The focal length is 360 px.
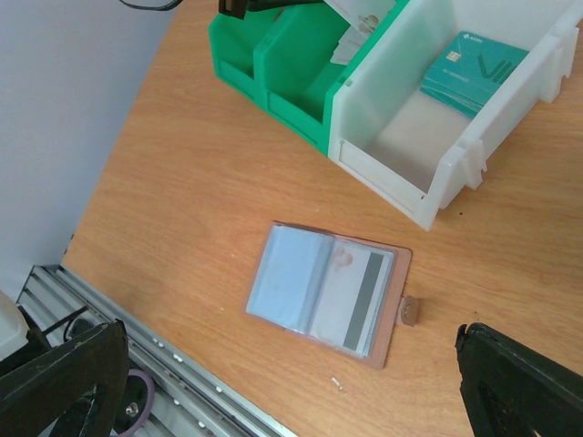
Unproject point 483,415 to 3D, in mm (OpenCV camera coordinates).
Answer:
(44, 46, 81)

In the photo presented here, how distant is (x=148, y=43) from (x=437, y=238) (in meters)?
0.684

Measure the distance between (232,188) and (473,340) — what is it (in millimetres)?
386

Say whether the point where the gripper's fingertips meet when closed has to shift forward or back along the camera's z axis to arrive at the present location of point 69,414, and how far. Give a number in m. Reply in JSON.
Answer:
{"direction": "back", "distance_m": 0.017}

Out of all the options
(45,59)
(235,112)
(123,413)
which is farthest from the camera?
(45,59)

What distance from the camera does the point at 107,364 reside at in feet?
0.276

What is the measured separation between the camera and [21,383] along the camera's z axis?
6.3 cm

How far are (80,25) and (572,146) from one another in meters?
0.728

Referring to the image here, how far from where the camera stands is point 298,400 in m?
0.323

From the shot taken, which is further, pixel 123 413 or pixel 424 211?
pixel 123 413

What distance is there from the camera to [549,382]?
0.205ft

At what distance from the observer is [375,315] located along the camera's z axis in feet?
0.990

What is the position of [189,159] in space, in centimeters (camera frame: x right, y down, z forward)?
(-14.3, -8.0, 51.2)

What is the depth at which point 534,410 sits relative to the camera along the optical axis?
0.213 feet

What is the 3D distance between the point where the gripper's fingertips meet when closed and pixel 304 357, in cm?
25.6

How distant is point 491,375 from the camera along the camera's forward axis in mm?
77

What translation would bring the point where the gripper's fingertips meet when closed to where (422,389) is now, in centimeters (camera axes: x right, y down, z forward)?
(10.2, 10.0, 17.8)

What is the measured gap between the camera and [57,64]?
60.2 cm

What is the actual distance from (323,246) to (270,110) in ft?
0.538

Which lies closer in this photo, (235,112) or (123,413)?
(123,413)

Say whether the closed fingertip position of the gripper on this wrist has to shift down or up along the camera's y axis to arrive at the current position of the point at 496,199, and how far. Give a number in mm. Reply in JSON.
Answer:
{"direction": "up", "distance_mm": 47}

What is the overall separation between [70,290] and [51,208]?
6.88 inches

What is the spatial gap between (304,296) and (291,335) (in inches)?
1.66

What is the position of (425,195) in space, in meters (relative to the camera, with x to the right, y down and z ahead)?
(0.103, -0.016, 0.270)

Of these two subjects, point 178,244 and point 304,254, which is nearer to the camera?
point 304,254

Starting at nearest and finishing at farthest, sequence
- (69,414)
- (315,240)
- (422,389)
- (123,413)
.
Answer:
(69,414)
(422,389)
(315,240)
(123,413)

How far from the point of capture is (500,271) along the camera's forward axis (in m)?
0.269
